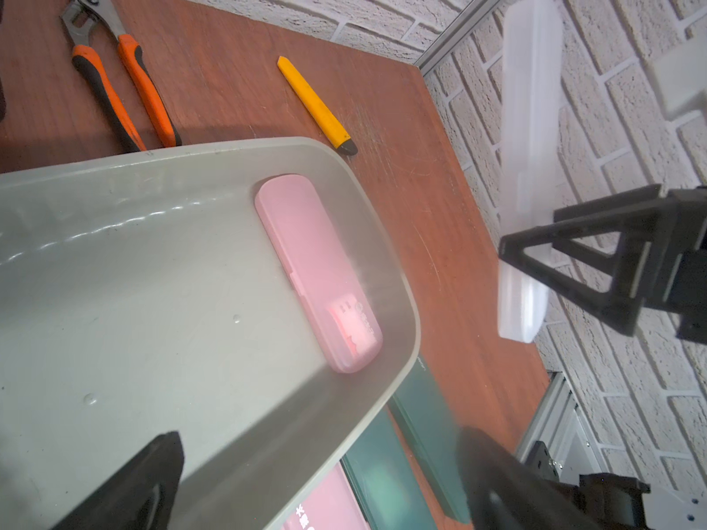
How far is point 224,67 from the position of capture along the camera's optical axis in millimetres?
351

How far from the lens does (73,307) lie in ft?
0.63

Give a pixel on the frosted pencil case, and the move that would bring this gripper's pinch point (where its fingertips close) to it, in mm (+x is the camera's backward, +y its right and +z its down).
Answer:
(529, 115), offset (-108, 119, -141)

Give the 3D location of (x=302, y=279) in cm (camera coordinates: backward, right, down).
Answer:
(-30.3, -5.5, 1.4)

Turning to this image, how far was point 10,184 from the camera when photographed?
0.15m

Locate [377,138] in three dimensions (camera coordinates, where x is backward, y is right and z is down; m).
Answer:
(-0.514, 0.038, -0.200)

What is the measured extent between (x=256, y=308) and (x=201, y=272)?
0.06 meters

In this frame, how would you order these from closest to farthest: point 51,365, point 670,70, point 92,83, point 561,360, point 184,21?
point 51,365
point 92,83
point 184,21
point 670,70
point 561,360

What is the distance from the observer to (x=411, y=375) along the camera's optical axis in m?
0.36

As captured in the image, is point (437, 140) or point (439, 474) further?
point (437, 140)

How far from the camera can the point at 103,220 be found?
21.1cm

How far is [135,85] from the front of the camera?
264 millimetres

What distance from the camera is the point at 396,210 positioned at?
488 mm

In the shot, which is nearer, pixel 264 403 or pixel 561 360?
pixel 264 403

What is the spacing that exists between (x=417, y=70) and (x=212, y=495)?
2.590 ft

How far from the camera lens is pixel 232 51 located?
0.37m

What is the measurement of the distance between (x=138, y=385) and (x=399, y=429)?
280mm

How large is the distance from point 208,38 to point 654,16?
0.65 meters
